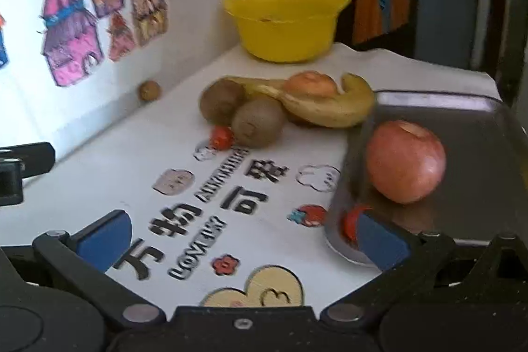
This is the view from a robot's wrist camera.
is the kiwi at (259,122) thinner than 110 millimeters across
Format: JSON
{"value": true}
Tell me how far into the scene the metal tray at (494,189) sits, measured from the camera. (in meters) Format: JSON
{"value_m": 0.257}
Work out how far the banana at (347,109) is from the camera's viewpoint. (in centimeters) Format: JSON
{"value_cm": 34.3}
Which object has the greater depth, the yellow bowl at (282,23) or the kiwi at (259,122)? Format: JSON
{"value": "yellow bowl"}
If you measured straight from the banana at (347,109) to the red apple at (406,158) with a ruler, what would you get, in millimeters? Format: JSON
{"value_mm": 110}
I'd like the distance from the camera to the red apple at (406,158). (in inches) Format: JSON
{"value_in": 9.5}
